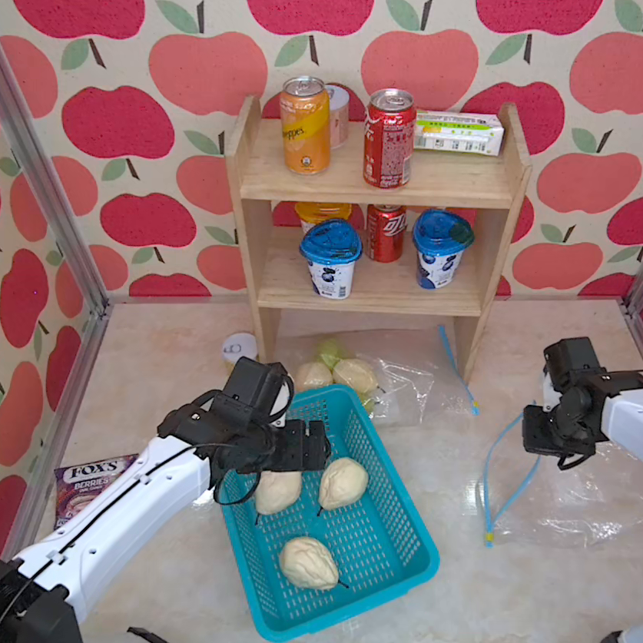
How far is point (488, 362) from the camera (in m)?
1.127
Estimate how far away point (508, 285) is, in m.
1.255
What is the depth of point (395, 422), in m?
1.017
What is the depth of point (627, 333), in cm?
118.3
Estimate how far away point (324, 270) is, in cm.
88.4
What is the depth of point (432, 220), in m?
0.906
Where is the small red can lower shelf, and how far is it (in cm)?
(384, 226), 92.1 cm
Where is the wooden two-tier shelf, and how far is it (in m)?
(388, 290), 0.955 m
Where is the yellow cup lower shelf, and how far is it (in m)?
(309, 214), 0.932 m
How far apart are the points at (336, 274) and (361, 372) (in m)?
0.203
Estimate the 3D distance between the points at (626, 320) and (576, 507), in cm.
49.2
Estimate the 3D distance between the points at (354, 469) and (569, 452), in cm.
32.6
